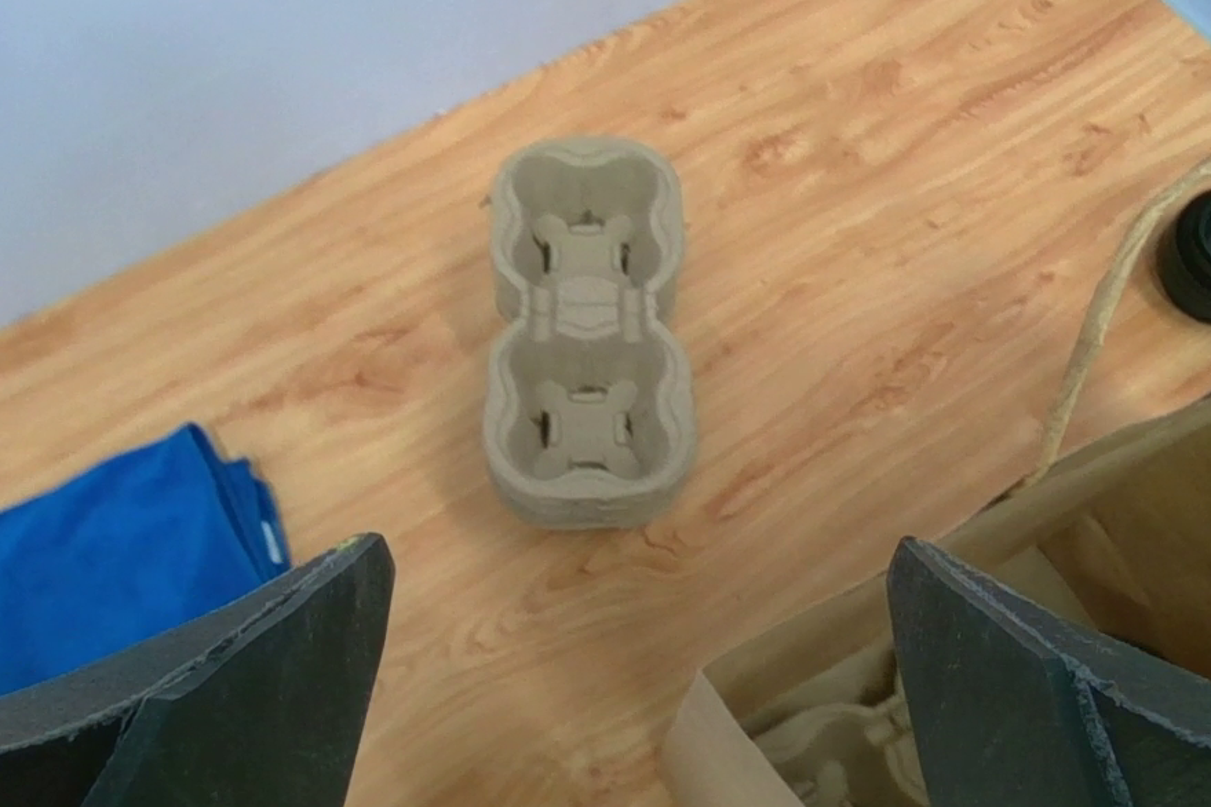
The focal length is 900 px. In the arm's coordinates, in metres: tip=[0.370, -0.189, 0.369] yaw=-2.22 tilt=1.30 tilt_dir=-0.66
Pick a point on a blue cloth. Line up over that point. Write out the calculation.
Blue cloth: at (95, 566)
Spot straight below the gripper: (619, 759)
Offset right in the picture ≈ -0.280 m
Offset up in the picture ≈ 0.089 m
Picture right, in the arm's axes = (cos(yaw), sin(yaw)) = (cos(-2.22), sin(-2.22)) = (-0.605, -0.797)
Picture up, in the arm's axes = (-sin(yaw), cos(yaw)) = (0.797, -0.605)
Move = offset right * picture right + offset up * picture up = -0.280 * (-0.605, -0.797) + 0.089 * (0.797, -0.605) = (0.240, 0.169) m
New position = tip + move = (0.370, -0.189) + (0.240, 0.169) = (0.610, -0.020) m
Distance to move = sqrt(0.240^2 + 0.169^2) = 0.294 m
Lined up before moving (within 0.02 m)? 0.294 >= 0.02, so no
